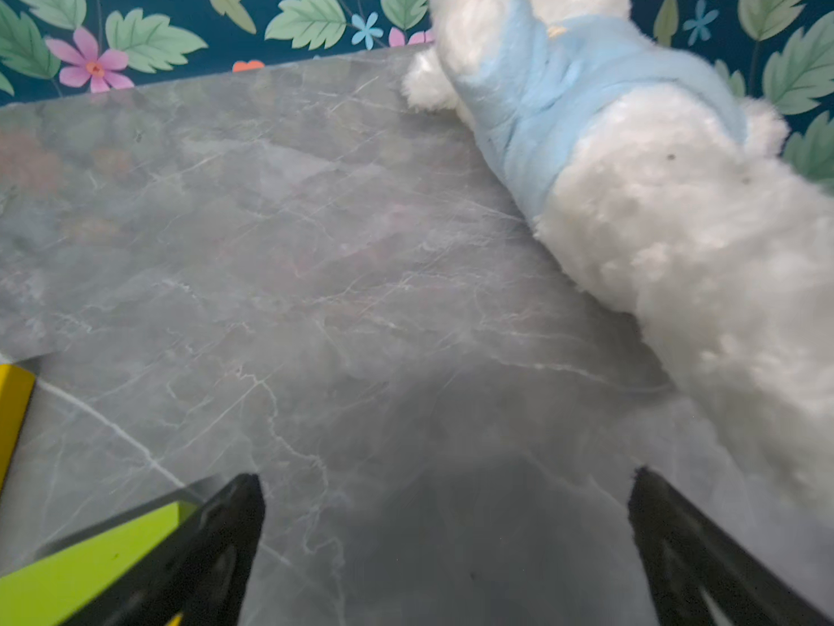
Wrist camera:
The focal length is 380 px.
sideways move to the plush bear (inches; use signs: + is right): 3
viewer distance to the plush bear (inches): 4
